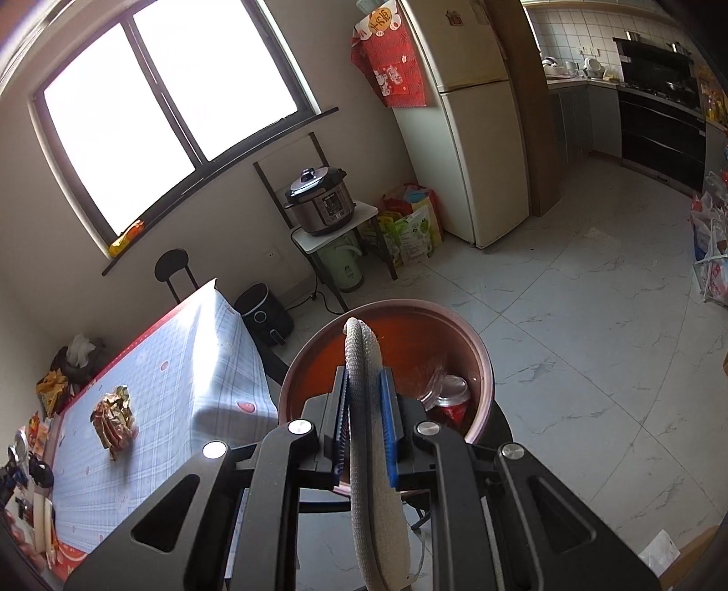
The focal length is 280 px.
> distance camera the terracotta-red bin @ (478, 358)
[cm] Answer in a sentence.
Seen from the camera, the terracotta-red bin @ (478, 358) lies at a depth of 28.8 cm.
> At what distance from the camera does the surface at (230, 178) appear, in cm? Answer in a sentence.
The estimated depth of the surface at (230, 178) from the camera is 121.5 cm.
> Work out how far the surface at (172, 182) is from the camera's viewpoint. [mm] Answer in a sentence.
The range from the camera to the surface at (172, 182) is 1180 mm.
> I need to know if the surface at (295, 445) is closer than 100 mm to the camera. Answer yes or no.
yes
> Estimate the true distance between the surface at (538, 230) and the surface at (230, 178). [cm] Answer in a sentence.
From the surface at (538, 230) to the surface at (230, 178) it is 170.7 cm.
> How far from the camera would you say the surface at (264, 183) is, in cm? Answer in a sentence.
The distance between the lens and the surface at (264, 183) is 130.9 cm.
